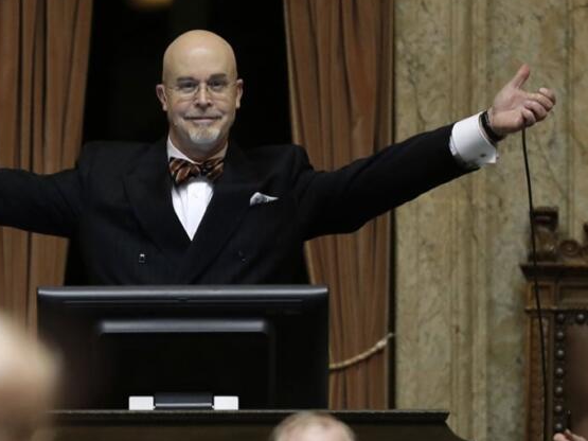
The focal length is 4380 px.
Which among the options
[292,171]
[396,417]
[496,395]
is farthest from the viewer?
[496,395]

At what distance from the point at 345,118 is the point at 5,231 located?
1566mm

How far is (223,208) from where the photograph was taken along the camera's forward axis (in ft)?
45.0

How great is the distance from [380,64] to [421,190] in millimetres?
5474

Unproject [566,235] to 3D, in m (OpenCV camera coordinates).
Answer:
(1.16, 0.07, 18.62)

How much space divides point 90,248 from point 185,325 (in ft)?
9.74

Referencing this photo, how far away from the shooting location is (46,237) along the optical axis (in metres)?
18.9

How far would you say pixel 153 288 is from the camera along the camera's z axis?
1092cm

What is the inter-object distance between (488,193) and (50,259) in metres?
1.92

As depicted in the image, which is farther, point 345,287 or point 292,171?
point 345,287

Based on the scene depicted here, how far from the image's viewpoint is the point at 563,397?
708 inches

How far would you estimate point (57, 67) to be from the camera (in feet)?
62.8

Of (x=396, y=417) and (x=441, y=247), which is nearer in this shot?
(x=396, y=417)

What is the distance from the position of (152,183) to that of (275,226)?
0.50 meters

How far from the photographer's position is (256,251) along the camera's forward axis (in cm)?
1364

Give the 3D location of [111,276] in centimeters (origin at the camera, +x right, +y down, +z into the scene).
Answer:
(-57, 17, 1373)

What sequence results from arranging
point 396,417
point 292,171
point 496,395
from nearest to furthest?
point 396,417 → point 292,171 → point 496,395

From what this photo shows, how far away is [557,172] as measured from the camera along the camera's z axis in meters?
19.0

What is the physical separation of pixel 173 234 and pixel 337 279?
5.27 meters

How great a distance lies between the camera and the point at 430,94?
1910cm

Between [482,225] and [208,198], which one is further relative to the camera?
[482,225]

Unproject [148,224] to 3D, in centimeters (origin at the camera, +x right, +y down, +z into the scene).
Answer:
(-46, 1, 1383)

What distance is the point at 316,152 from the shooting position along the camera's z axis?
62.7 feet
